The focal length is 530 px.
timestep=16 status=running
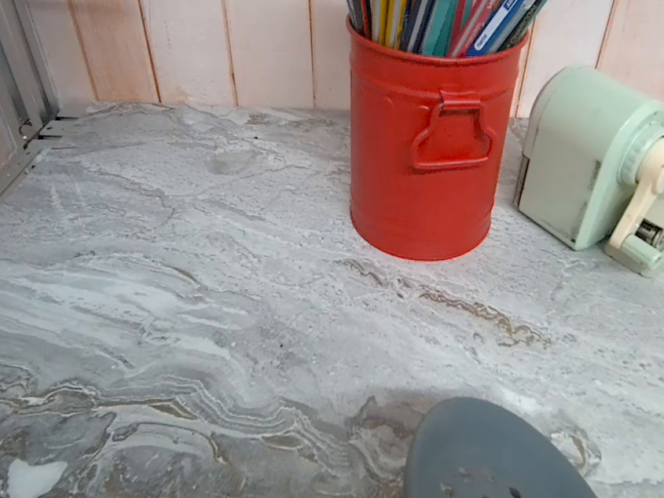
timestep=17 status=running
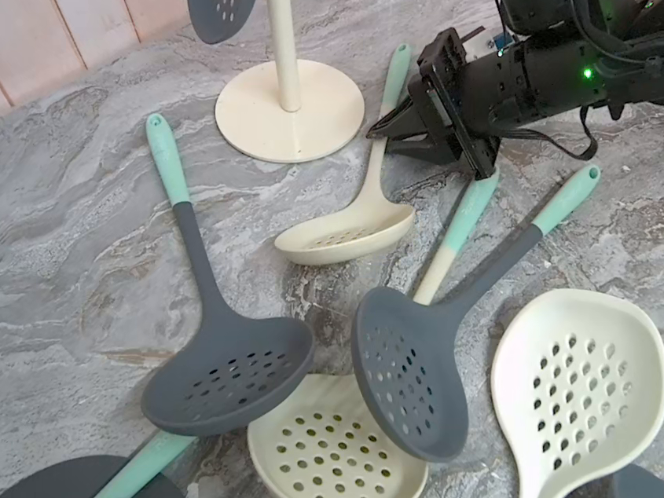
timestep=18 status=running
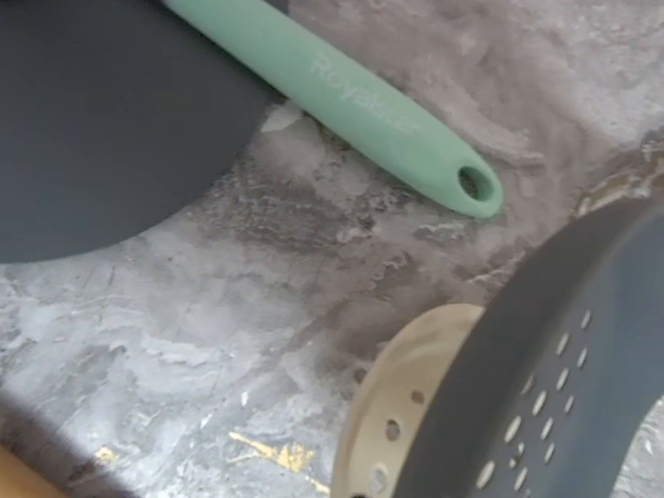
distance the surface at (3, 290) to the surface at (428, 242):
4.6 in
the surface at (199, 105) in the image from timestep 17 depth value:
20.1 in
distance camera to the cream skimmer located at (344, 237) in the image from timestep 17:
16.3 in
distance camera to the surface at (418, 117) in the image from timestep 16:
9.7 in
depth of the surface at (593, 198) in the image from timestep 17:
17.2 in
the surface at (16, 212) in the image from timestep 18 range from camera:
5.7 in
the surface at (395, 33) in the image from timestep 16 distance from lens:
9.1 in
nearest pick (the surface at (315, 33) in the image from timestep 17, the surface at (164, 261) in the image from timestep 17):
the surface at (164, 261) in the image from timestep 17
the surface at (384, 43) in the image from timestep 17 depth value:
22.1 in
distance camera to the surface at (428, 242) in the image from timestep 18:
6.5 in
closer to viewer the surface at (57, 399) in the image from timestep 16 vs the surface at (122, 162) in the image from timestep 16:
the surface at (57, 399) in the image from timestep 16
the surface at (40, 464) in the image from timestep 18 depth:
6.2 in
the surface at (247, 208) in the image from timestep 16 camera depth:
13.4 in
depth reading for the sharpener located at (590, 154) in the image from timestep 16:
10.5 in
